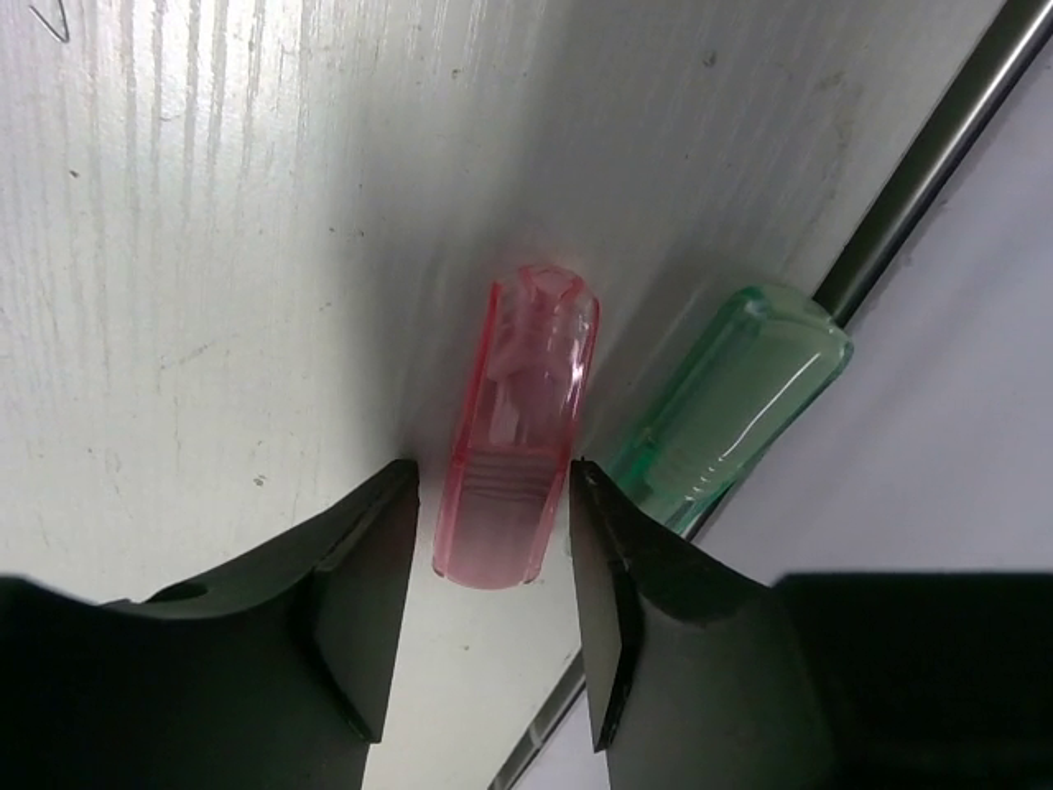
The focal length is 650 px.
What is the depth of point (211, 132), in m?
0.100
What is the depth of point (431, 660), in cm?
20.3
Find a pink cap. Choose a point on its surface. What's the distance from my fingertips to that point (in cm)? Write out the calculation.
Where the fingertips would meet: pixel (490, 474), depth ≈ 14.9 cm
Pink cap: pixel (517, 428), depth ≈ 13.1 cm
Forward = object depth − fingertip depth = 13.1 − 14.9 = -1.8 cm
Right of the fingertips ≈ 0.6 cm
Down from the fingertips ≈ -1.1 cm
Distance = √(forward² + right² + down²) = √((-1.8)² + 0.6² + (-1.1)²) = 2.2 cm
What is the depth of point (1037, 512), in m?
0.179
